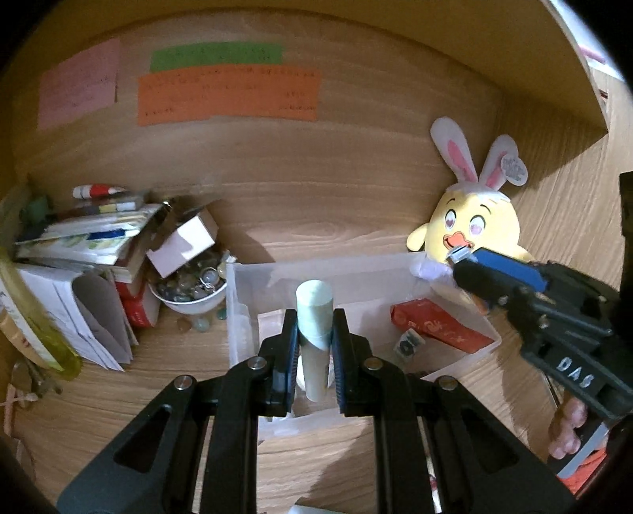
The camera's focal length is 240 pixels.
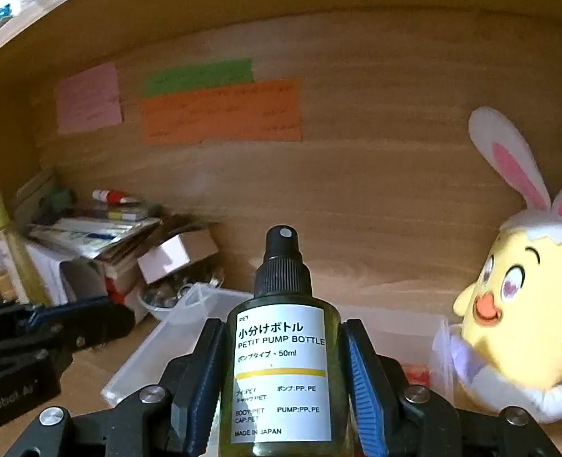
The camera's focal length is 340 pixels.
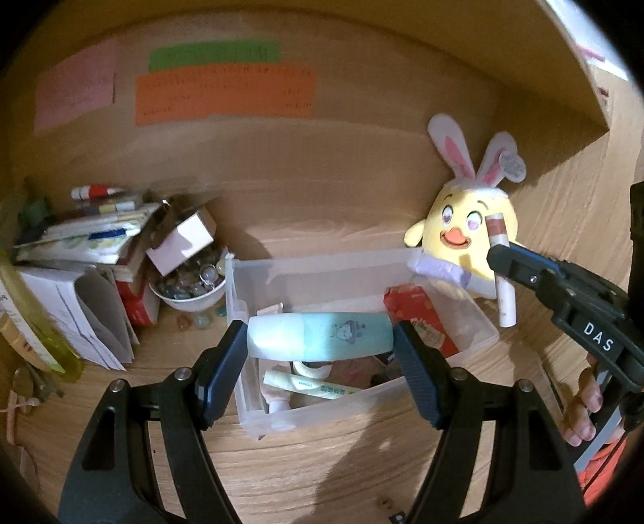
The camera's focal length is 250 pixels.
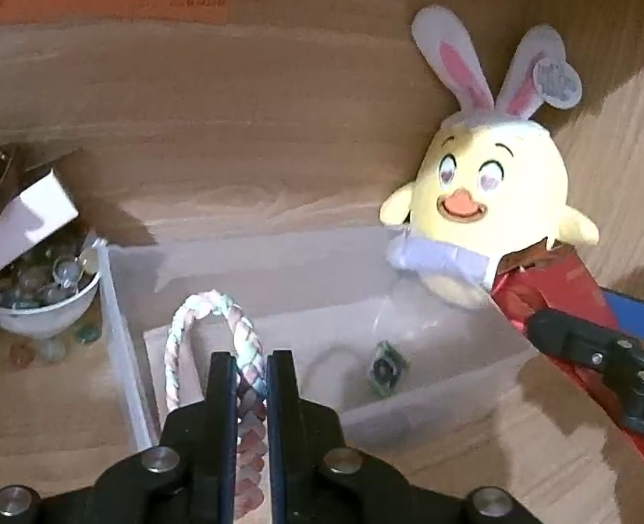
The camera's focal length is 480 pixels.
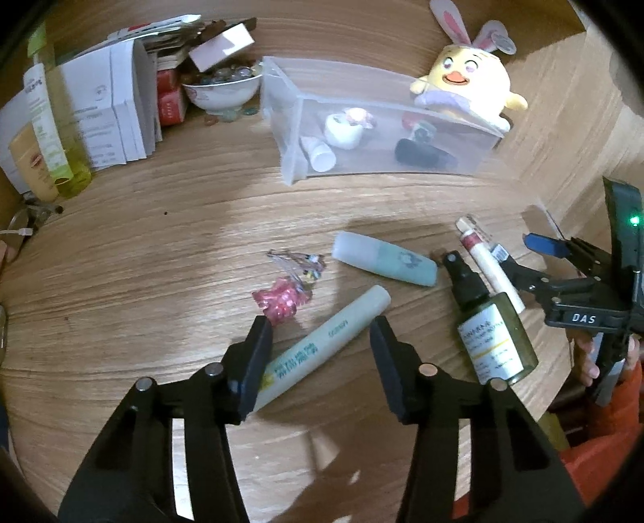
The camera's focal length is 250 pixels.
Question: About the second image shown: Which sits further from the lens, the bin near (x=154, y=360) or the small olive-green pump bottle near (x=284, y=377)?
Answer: Between the small olive-green pump bottle near (x=284, y=377) and the bin near (x=154, y=360), the one lying at greater depth is the bin.

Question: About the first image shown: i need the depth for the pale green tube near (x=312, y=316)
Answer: The pale green tube near (x=312, y=316) is at a depth of 3.8 in.

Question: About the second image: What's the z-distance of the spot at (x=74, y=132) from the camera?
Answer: From the lens, the spot at (x=74, y=132) is about 17.4 in away.

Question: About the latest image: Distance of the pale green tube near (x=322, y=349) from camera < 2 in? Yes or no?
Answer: No.

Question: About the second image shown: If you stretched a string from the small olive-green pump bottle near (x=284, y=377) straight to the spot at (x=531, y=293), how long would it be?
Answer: Measured in 3D, the distance from the small olive-green pump bottle near (x=284, y=377) to the spot at (x=531, y=293) is 8.6 in.

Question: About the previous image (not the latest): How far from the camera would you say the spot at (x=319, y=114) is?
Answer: The camera sees the spot at (x=319, y=114) at a depth of 15.9 in.

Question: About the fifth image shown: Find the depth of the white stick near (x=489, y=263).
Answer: The distance between the lens and the white stick near (x=489, y=263) is 6.6 in.

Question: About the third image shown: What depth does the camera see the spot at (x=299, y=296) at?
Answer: The spot at (x=299, y=296) sits 11.8 in from the camera.

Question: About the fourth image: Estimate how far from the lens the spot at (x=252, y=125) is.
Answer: The scene depth at the spot at (x=252, y=125) is 15.0 in.

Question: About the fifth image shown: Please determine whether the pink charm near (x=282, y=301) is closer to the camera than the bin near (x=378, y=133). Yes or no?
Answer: Yes.

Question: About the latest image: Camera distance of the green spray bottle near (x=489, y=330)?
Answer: From the lens, the green spray bottle near (x=489, y=330) is about 4.3 in away.

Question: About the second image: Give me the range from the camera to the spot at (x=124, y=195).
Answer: The range from the camera to the spot at (x=124, y=195) is 17.7 in.

